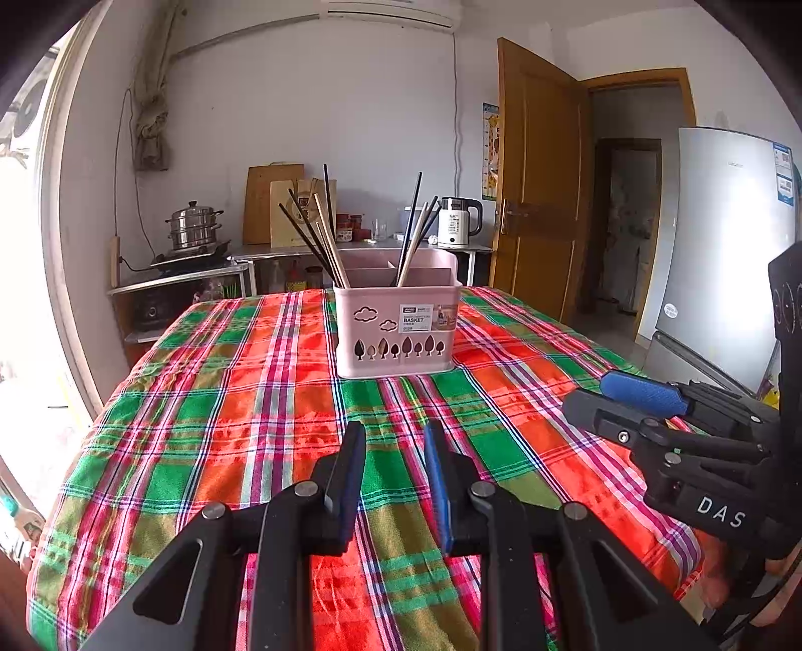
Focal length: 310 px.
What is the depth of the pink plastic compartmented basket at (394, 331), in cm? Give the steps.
True size ≈ 13.8 cm
Opposite edges: (336, 314), (457, 310)
Size in the image = √((457 − 336)² + (314 − 310)²) = 121 px
Depth = focal length × true size ÷ size in the image = 310 × 13.8 ÷ 121 = 35.4 cm
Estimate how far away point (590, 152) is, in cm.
137.3
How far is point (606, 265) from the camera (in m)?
2.896
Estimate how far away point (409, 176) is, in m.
1.558
